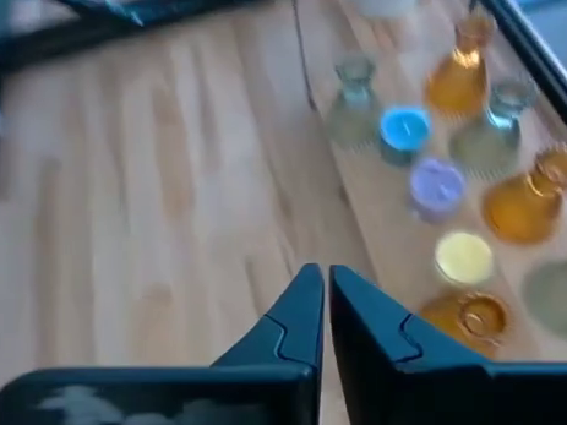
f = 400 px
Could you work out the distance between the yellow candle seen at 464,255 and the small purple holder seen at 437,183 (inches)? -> 2.8
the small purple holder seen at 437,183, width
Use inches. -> 1.9
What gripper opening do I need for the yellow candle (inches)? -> 1.9
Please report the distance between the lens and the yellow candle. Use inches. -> 13.8
